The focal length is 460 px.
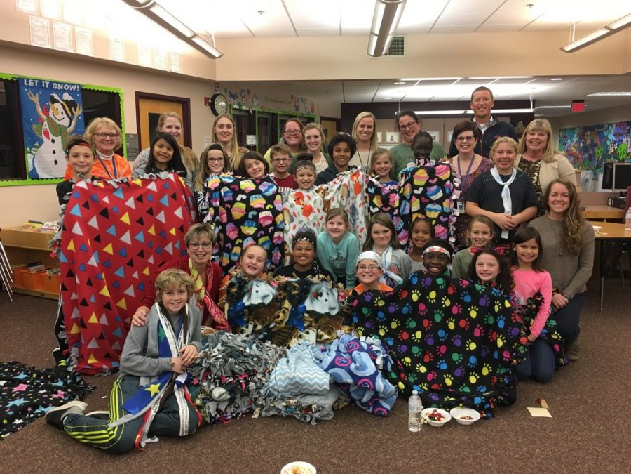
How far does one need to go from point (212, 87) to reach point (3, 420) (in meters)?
6.35

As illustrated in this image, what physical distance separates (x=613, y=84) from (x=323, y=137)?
828 cm

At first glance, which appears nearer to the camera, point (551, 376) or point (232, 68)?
point (551, 376)

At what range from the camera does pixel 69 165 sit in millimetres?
3379

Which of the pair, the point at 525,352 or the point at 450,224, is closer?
the point at 525,352

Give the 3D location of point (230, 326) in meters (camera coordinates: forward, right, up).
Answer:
(3.06, -0.56, -0.59)

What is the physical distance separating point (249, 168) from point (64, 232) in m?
1.37

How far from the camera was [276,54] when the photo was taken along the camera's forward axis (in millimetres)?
7527

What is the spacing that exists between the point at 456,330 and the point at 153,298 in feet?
6.16

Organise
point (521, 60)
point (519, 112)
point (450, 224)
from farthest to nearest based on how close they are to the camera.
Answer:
point (519, 112) > point (521, 60) > point (450, 224)

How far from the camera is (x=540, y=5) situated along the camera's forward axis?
598cm

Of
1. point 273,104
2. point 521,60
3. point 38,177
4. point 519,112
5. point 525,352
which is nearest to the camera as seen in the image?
point 525,352

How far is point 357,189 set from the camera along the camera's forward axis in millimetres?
3580

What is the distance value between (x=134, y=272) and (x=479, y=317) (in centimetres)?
231

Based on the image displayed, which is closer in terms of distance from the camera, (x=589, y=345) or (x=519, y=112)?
(x=589, y=345)

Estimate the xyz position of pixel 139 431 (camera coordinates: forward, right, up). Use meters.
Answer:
(2.31, -0.88, -0.97)

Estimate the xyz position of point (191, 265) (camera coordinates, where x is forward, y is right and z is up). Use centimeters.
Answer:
(311, -84, -19)

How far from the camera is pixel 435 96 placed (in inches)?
438

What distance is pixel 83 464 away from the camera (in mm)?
2207

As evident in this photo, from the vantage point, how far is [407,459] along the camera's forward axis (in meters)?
2.21

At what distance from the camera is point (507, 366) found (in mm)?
2654

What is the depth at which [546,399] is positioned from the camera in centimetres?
279

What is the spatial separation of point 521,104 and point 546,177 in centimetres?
948
